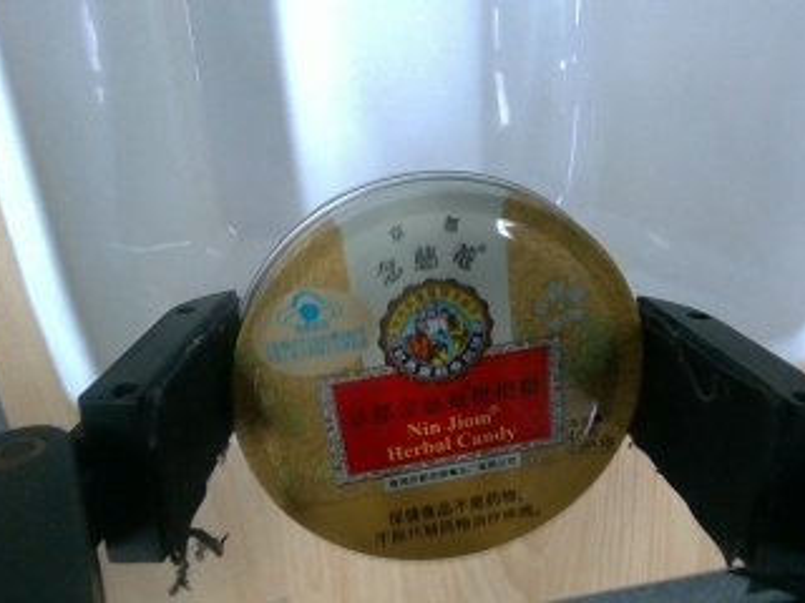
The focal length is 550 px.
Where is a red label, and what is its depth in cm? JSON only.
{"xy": [408, 420], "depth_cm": 8.7}
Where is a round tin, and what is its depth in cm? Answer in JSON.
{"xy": [438, 365], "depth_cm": 8.5}
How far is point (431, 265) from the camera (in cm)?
8.1
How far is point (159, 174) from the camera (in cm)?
21.7
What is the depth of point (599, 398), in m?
0.091
